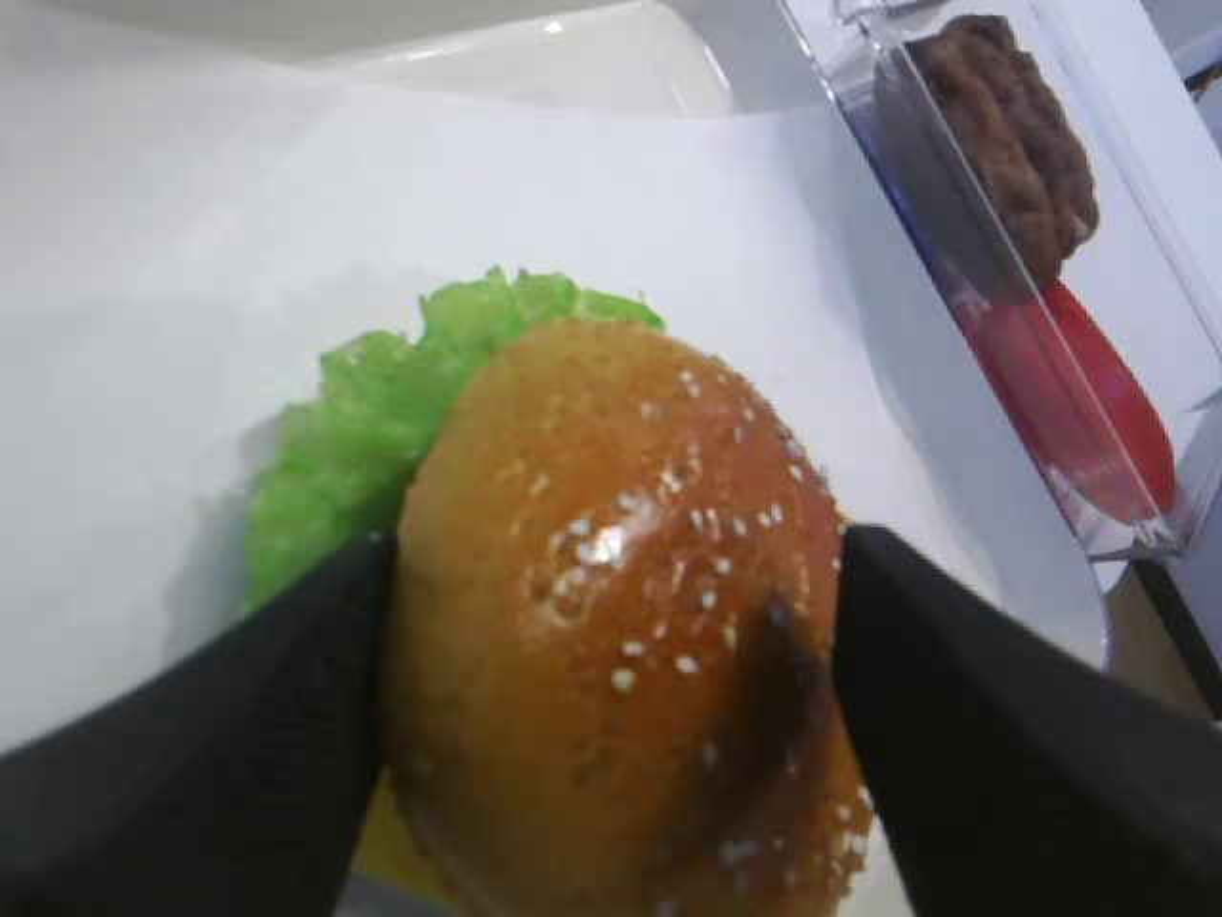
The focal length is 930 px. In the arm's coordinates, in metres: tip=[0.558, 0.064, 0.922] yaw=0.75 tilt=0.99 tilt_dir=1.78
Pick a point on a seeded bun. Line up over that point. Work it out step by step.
Seeded bun: pixel (617, 744)
Spot straight below the gripper: (621, 630)
Offset right in the image ≈ -0.013 m
Offset up in the image ≈ -0.015 m
Image right, in the arm's axes = (cos(yaw), sin(yaw)) = (cos(0.75), sin(0.75)) = (0.732, 0.682)
Image up, in the arm's axes = (-sin(yaw), cos(yaw)) = (-0.682, 0.732)
Move = offset right × image right + offset up × image up = -0.013 × (0.732, 0.682) + (-0.015) × (-0.682, 0.732) = (0.001, -0.020) m
Target = tip + move = (0.558, 0.064) + (0.001, -0.020) = (0.559, 0.044) m
Distance to move = √(0.001² + (-0.020)²) = 0.02002 m
Already lined up (within 0.02 m)? 0.02002 ≥ 0.02, so no
